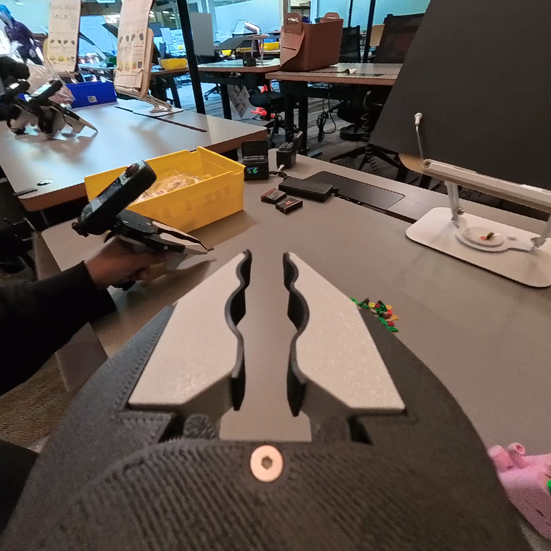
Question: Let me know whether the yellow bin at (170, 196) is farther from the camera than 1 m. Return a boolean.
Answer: false

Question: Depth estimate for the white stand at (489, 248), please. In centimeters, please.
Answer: 48.4 cm

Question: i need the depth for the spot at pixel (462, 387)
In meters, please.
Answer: 0.310 m

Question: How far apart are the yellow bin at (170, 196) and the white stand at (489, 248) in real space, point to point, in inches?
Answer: 22.9 in

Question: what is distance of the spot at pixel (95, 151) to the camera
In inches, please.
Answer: 33.2 in

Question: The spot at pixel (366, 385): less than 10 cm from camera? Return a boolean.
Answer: true

